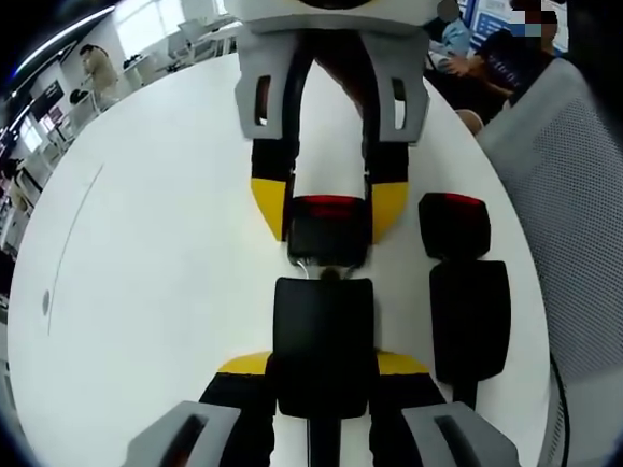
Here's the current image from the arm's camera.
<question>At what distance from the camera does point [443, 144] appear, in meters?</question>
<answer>The estimated depth of point [443, 144] from the camera is 0.215 m.</answer>
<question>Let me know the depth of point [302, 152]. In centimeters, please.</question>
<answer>In this image, the depth of point [302, 152] is roughly 21.5 cm.</answer>
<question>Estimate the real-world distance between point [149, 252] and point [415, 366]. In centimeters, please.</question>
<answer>Point [415, 366] lies at a distance from point [149, 252] of about 22.0 cm.</answer>
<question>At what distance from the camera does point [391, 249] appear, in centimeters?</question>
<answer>From where the picture was taken, point [391, 249] is about 16.0 cm away.</answer>
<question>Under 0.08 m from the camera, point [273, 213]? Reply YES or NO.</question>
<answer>NO</answer>
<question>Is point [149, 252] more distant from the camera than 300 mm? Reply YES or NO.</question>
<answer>NO</answer>
